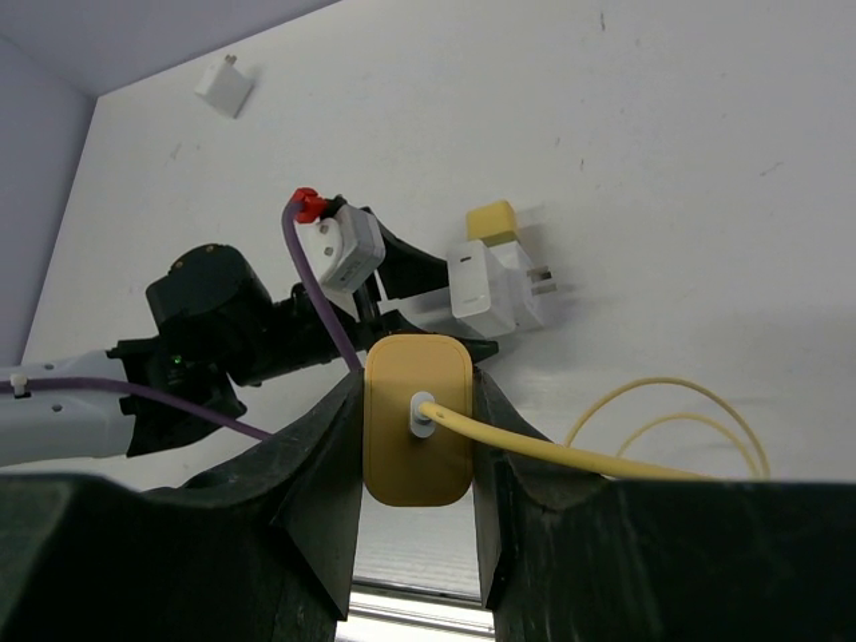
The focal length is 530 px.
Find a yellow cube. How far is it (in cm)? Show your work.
Location: (491, 224)
Edges: (467, 230), (515, 218)
Size in the image = √((515 − 467)² + (230 − 218)²) = 49 px
Actual size ≈ 4.2 cm
Depth = focal length × actual size ÷ size in the image = 530 × 4.2 ÷ 49 = 45.4 cm
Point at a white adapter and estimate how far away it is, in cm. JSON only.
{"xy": [224, 87], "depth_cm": 69.8}
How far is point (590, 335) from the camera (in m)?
0.435
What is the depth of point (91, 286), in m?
0.753
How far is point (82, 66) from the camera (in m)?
0.850
